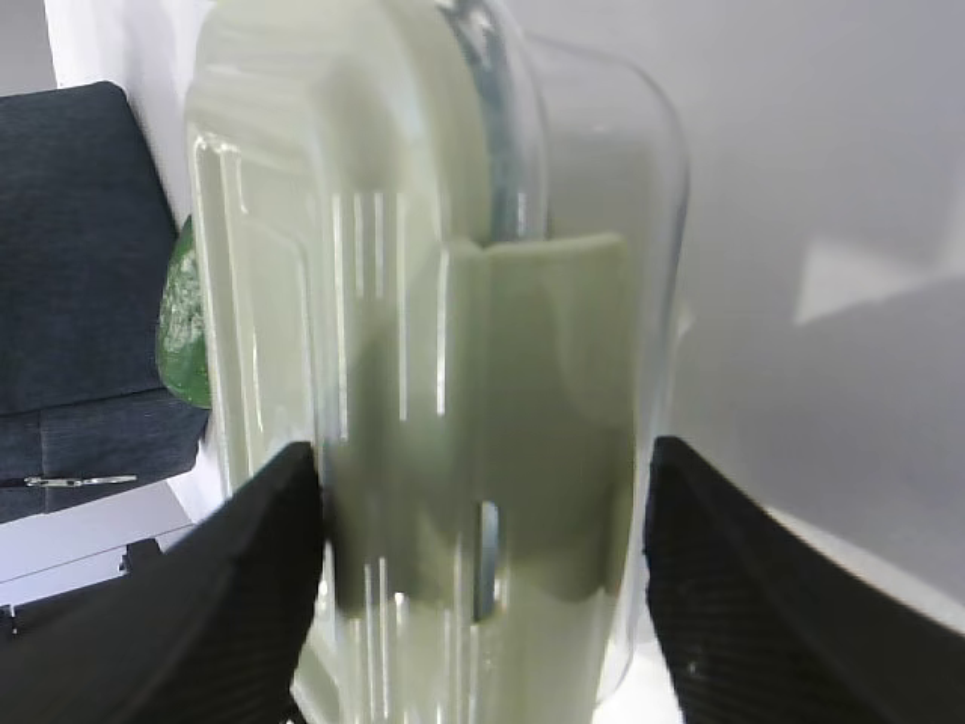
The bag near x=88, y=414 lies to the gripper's left.
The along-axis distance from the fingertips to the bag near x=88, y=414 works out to 23 cm.
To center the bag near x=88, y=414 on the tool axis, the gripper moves 19 cm left and 12 cm down.
